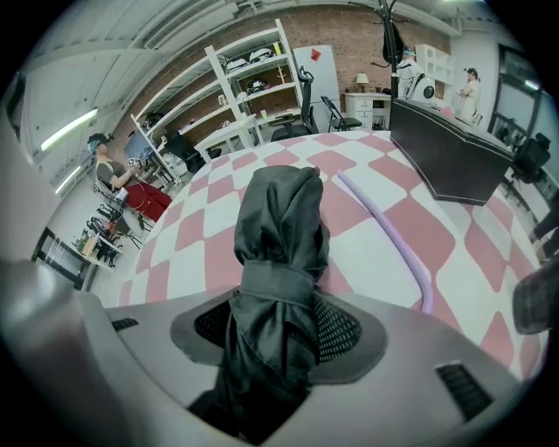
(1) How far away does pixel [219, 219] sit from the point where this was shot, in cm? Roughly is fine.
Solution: 20 centimetres
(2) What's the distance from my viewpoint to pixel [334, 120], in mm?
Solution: 1582 millimetres
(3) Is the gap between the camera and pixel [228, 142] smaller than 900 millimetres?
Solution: no
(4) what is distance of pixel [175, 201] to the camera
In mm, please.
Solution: 323 millimetres
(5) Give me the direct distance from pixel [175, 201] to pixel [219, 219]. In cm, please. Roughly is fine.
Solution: 24 centimetres
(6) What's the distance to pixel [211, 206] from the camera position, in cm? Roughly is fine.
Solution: 24 centimetres
